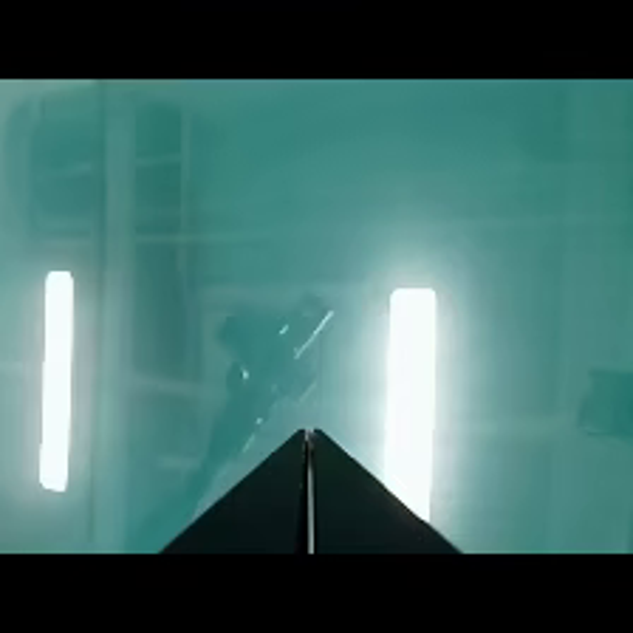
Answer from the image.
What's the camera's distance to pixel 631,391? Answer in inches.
13.3 in
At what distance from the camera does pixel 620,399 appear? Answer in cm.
34.0 cm
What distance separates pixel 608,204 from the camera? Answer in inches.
13.3 in
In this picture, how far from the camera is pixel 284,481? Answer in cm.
13.4 cm
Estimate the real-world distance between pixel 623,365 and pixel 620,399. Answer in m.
0.018 m
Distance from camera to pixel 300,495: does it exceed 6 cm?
yes
